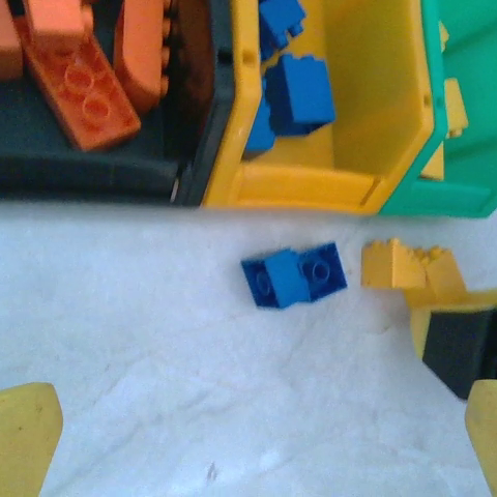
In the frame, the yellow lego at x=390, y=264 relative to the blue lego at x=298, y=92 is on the right.
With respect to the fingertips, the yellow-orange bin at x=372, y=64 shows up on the right side of the frame.
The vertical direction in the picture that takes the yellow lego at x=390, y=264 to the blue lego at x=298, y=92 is up.
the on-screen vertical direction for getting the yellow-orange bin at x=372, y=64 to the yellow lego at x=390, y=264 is down
